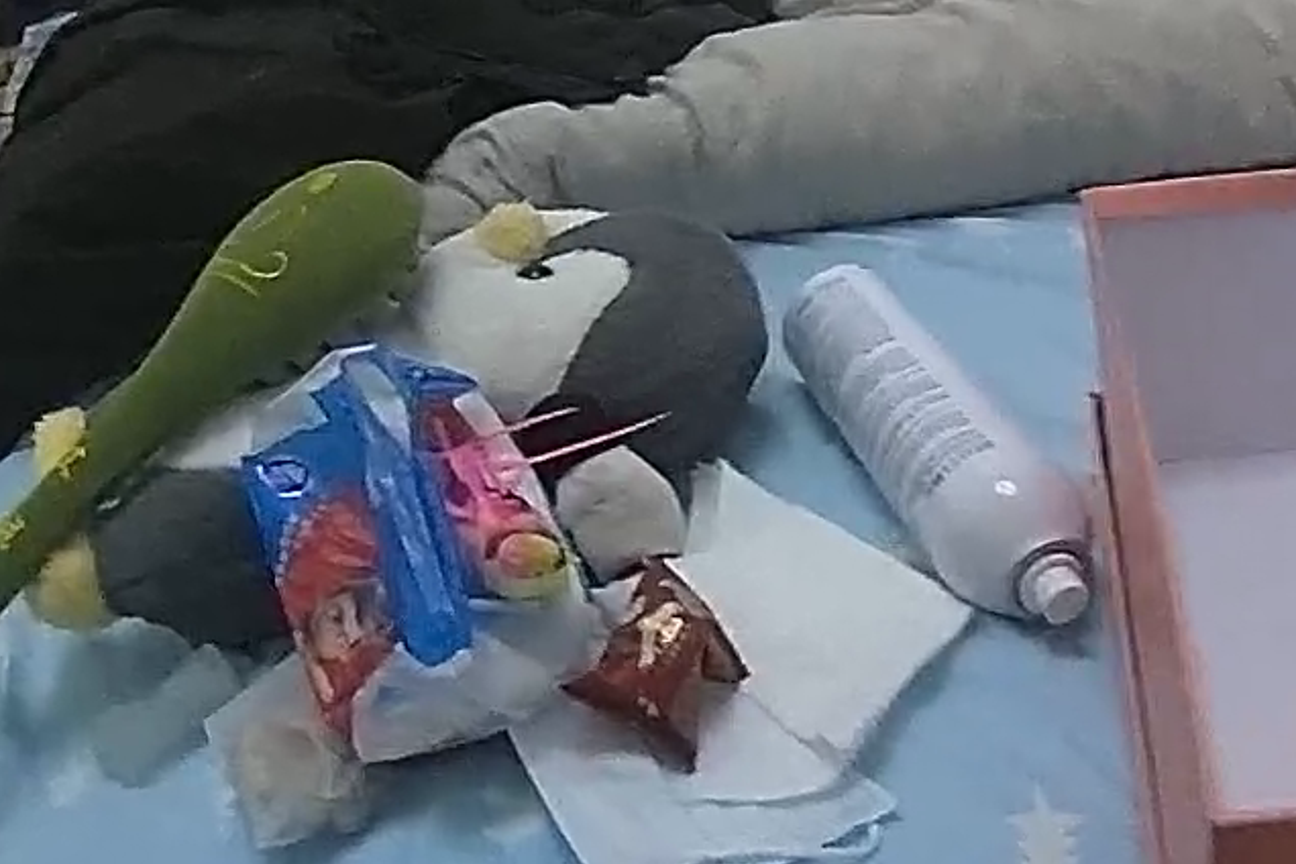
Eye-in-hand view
Check whether the width of the white spray bottle at [930, 441] is under 40 mm. Return JSON. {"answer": false}
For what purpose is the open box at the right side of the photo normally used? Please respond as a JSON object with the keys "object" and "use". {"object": "open box", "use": "holding or storing items"}
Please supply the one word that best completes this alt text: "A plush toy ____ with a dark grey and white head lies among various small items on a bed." penguin
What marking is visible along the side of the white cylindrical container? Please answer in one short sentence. The side of the container bears several blocks of small printed text.
